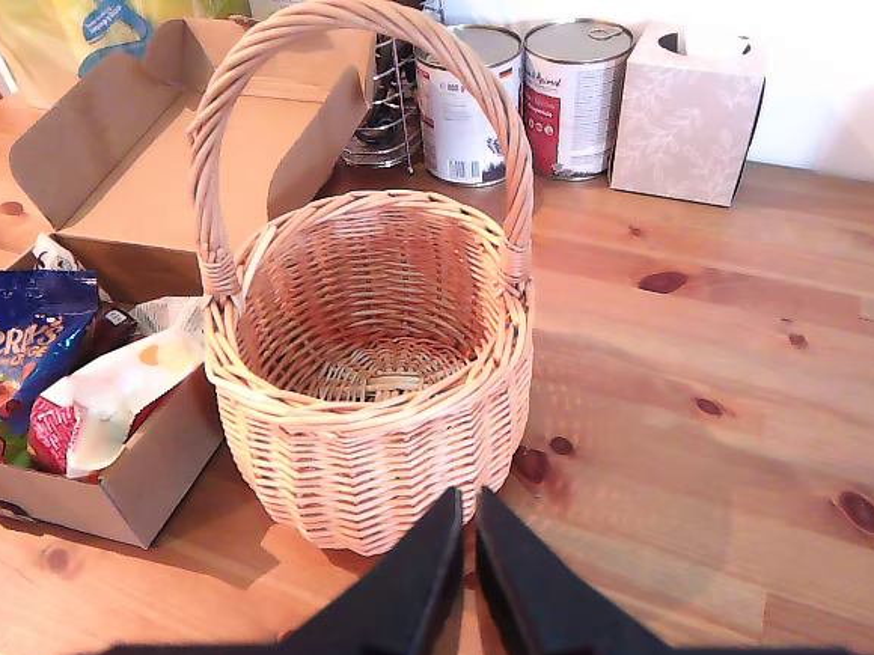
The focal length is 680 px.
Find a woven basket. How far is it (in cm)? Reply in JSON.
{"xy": [374, 423], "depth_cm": 31.0}
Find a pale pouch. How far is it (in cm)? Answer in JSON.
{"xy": [118, 395], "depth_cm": 37.6}
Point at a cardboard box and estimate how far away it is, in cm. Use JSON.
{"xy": [133, 482], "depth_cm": 37.6}
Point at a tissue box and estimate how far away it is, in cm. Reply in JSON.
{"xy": [689, 113], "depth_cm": 57.3}
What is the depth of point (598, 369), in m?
0.49
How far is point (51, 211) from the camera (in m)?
0.53
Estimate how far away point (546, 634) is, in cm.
8.0
